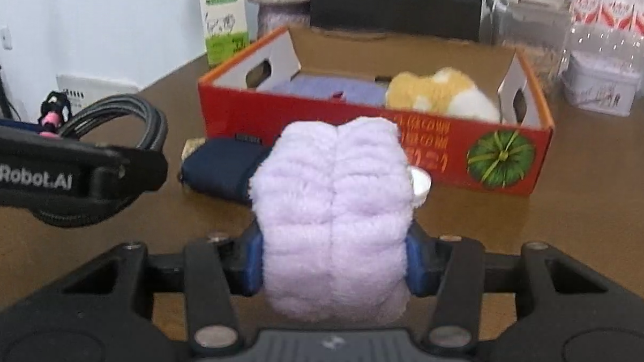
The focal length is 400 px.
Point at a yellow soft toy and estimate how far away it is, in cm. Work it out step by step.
Pixel: (450, 93)
Edges: (389, 84), (488, 97)
Apparent size = √((488 − 389)² + (97 − 84)²) = 100 px
Physical size ≈ 10.6 cm
Depth = focal length × physical size / apparent size = 400 × 10.6 / 100 = 42.4 cm
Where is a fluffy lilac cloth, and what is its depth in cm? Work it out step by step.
Pixel: (331, 195)
Edges: (256, 217), (410, 221)
Apparent size = √((410 − 256)² + (221 − 217)²) = 154 px
Physical size ≈ 4.6 cm
Depth = focal length × physical size / apparent size = 400 × 4.6 / 154 = 11.9 cm
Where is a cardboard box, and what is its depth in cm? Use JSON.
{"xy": [471, 154], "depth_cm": 32.0}
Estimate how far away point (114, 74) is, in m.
0.973
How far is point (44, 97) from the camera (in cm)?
116.8
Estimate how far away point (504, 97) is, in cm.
47.5
